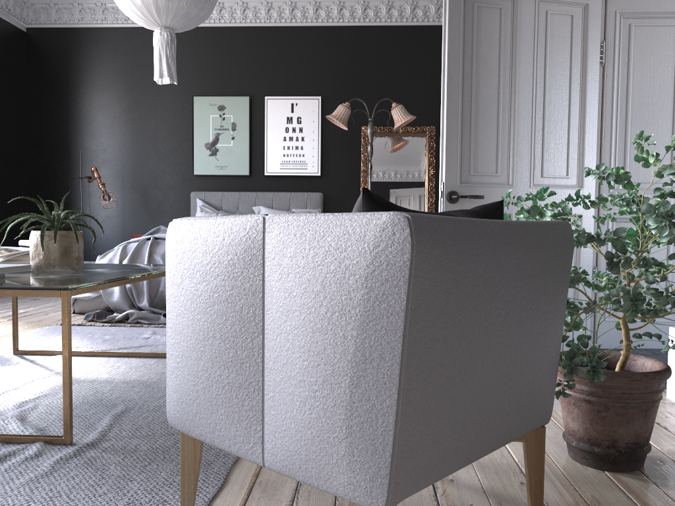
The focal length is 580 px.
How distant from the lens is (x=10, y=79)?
7673 millimetres

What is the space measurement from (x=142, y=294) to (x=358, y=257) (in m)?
4.40

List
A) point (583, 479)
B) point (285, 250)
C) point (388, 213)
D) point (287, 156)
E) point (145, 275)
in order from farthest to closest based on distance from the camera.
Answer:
point (287, 156) > point (145, 275) > point (583, 479) > point (285, 250) > point (388, 213)

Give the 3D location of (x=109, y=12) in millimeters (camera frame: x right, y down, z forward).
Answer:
(-3080, -3397, 7880)

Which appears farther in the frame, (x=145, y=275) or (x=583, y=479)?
(x=145, y=275)

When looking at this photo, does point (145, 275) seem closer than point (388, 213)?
No

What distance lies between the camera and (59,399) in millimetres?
2613

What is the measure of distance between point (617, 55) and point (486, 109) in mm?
993

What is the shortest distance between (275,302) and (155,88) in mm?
7561

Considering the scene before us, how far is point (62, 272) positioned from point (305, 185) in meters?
5.40

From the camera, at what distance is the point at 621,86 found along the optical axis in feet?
12.5

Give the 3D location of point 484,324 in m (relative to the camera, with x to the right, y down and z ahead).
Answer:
(0.29, 0.12, 1.17)

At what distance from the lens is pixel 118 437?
2.14m

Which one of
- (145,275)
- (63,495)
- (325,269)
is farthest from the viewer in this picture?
(145,275)

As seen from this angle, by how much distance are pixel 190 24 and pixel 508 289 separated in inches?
151

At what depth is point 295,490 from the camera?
174cm

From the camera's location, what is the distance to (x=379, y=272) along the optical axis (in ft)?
3.41

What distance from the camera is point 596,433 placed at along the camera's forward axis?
6.20ft

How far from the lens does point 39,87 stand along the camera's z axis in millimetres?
8046

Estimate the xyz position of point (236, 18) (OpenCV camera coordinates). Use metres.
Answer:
(-1.35, -3.29, 7.81)

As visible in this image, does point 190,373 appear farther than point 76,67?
No

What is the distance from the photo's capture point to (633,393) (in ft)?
6.00

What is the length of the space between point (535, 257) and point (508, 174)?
2.49 metres
